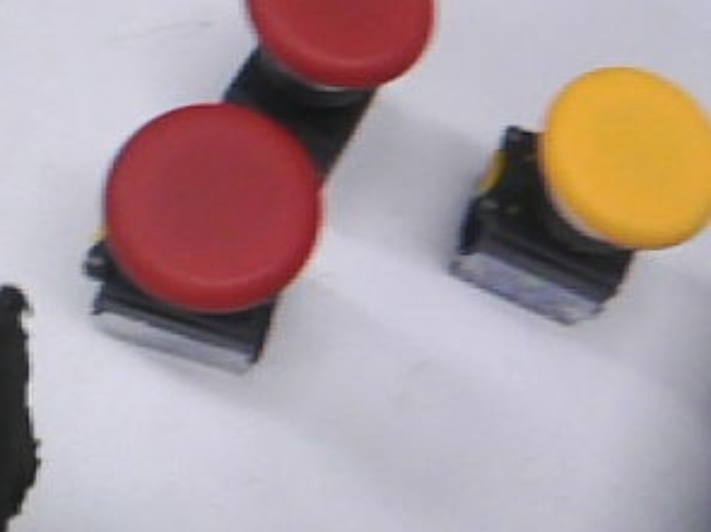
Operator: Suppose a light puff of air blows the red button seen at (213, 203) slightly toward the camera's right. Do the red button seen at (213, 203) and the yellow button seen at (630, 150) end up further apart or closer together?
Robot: closer together
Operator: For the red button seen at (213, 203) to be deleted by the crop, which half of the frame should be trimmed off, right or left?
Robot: left
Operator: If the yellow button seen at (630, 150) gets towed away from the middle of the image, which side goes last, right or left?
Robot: left
